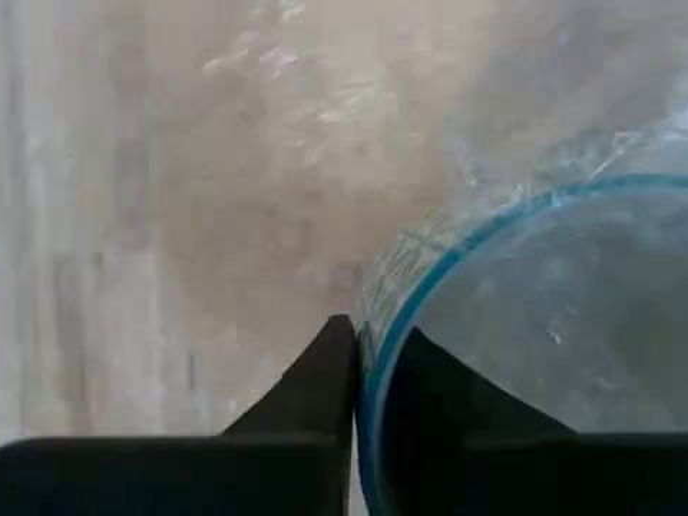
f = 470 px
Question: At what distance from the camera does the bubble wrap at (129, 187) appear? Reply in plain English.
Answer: The estimated depth of the bubble wrap at (129, 187) from the camera is 17.0 cm.

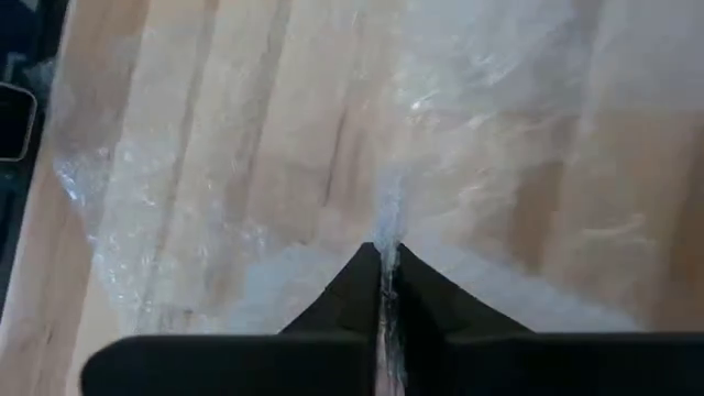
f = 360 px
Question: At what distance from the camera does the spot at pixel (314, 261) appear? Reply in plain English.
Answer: The estimated depth of the spot at pixel (314, 261) from the camera is 20.6 cm.

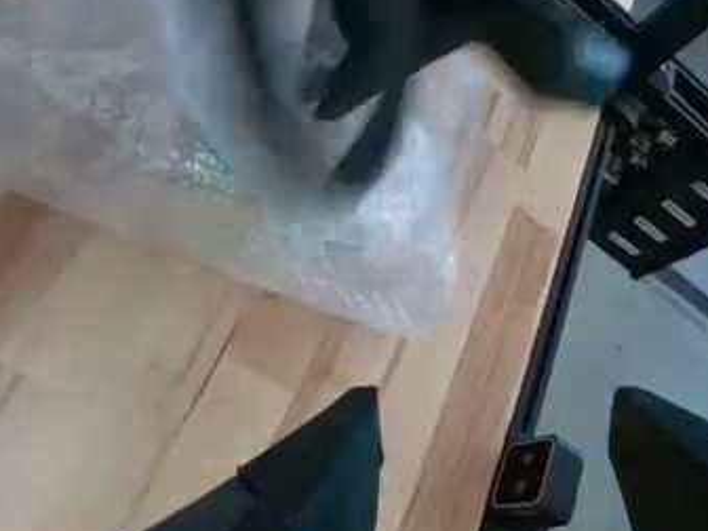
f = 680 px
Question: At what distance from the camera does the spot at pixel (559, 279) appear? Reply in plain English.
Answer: The estimated depth of the spot at pixel (559, 279) from the camera is 50.7 cm.

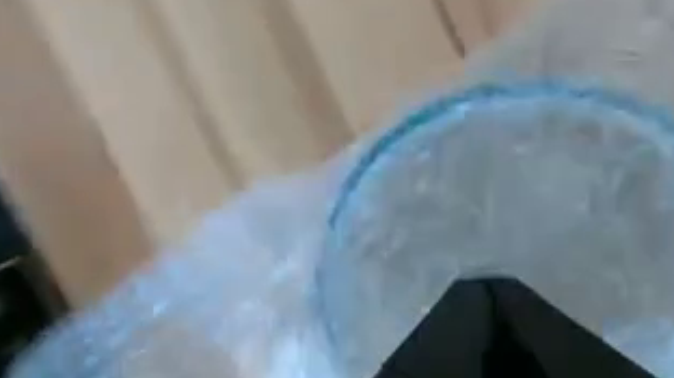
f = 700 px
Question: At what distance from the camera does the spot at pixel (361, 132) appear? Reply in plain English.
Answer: The estimated depth of the spot at pixel (361, 132) from the camera is 24.2 cm.

